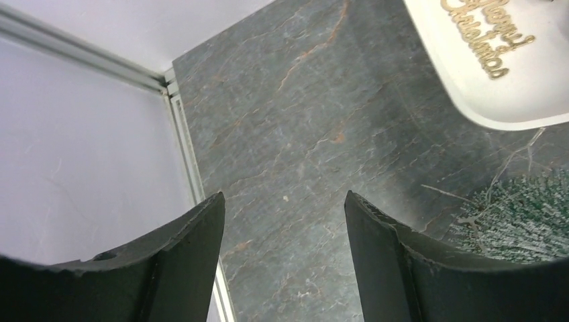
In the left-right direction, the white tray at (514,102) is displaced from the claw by 28.6 centimetres to the right.
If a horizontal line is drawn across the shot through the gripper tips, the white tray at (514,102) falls above it.
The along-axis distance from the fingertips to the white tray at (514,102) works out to 20.5 centimetres.
